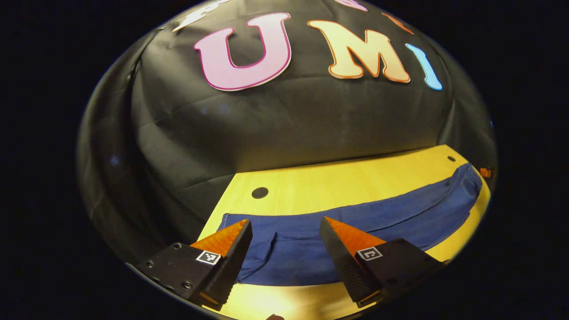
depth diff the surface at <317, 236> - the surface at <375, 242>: 173mm
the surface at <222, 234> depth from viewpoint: 100mm
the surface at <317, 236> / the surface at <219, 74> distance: 420mm
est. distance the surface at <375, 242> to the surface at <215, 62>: 371mm
